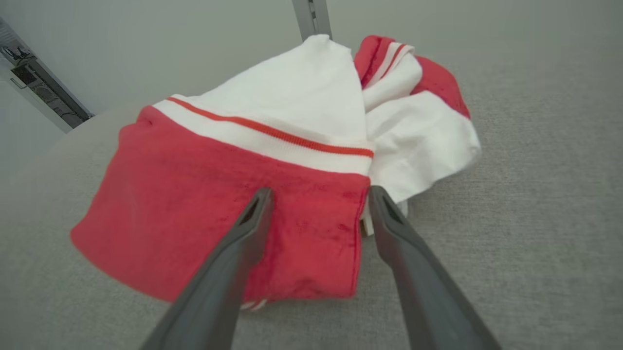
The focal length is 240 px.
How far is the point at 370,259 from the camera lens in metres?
0.127

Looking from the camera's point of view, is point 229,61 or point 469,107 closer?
point 469,107

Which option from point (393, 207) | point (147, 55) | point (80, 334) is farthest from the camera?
point (147, 55)

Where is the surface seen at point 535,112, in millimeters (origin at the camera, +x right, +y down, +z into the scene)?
(164, -45, 170)

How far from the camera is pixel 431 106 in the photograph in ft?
0.361

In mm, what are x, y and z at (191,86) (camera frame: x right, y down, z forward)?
(-389, -285, 781)

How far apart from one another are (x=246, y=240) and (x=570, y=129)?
213 millimetres

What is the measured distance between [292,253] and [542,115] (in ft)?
0.654

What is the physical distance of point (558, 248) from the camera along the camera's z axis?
0.356 ft

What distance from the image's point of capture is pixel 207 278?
2.61 inches

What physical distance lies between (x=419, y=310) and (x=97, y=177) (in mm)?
334

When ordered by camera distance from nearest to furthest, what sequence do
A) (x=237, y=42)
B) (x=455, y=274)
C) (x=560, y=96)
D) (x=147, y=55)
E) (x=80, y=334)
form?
(x=455, y=274) < (x=80, y=334) < (x=560, y=96) < (x=237, y=42) < (x=147, y=55)

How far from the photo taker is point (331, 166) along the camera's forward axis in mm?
108

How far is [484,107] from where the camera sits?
18.6cm

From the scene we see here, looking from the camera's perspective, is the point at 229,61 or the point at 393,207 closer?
the point at 393,207

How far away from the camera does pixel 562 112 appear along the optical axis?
0.165m

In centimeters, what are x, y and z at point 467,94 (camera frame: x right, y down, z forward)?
(13.4, -6.8, 20.3)

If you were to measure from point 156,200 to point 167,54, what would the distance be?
79.9 cm

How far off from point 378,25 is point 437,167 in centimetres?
58.1

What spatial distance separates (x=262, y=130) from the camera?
113 millimetres

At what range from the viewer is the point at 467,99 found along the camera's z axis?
198 millimetres

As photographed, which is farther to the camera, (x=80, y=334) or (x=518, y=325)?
(x=80, y=334)

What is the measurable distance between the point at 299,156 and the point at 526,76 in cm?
23.0
